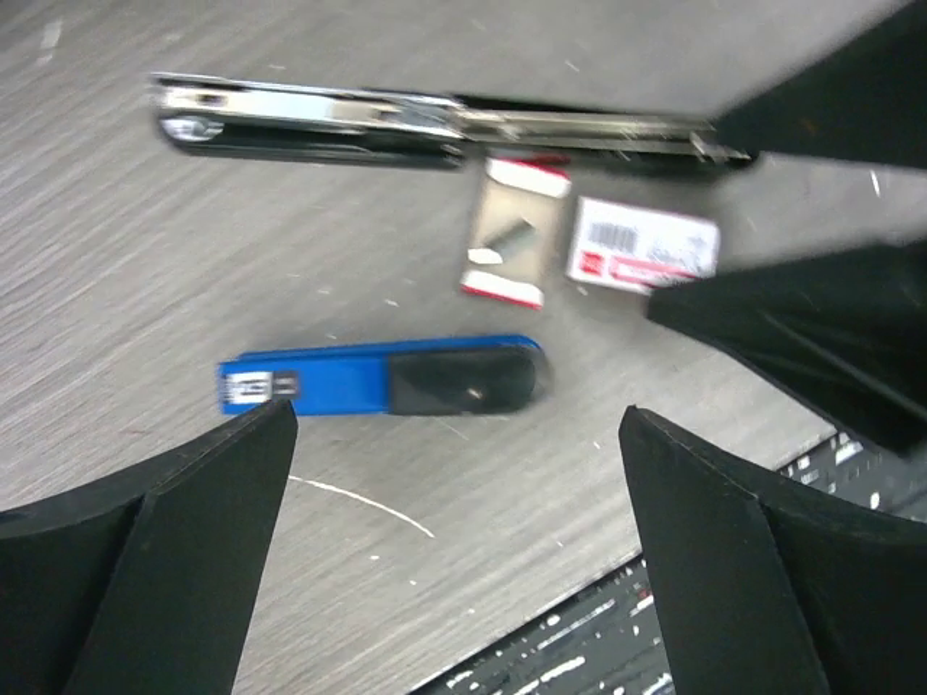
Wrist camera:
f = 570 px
The blue stapler at (481,375) lies roughly 7.2cm from the fingertips.
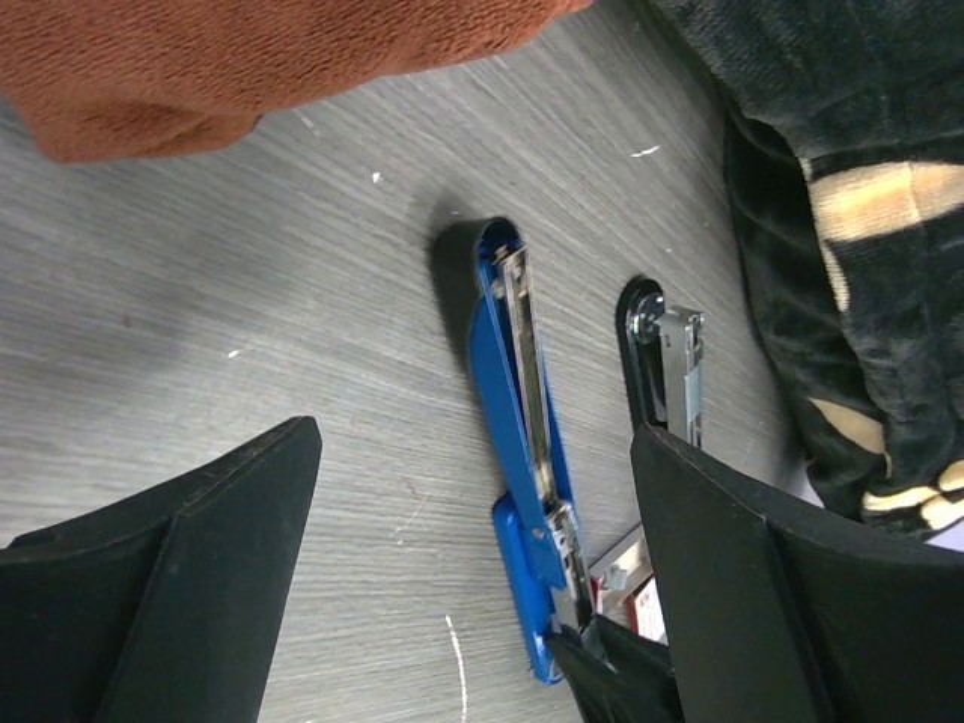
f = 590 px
The blue stapler at (479,267) lies roughly 7.6cm from the fingertips.
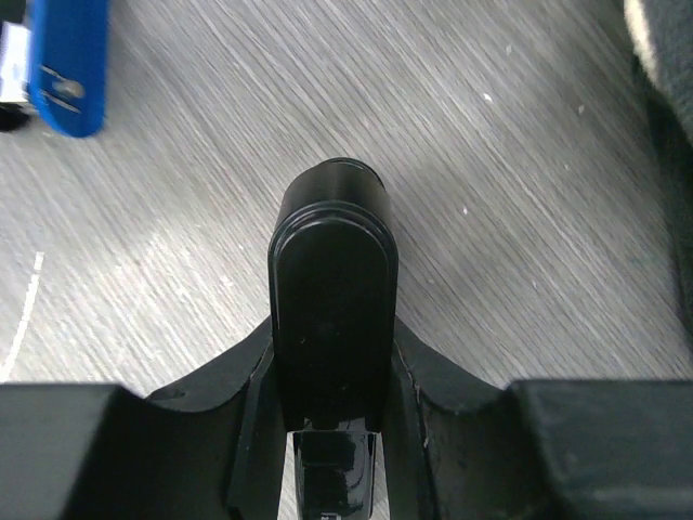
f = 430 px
The stapler at (54,40) lies roughly 16.9cm from the fingertips.
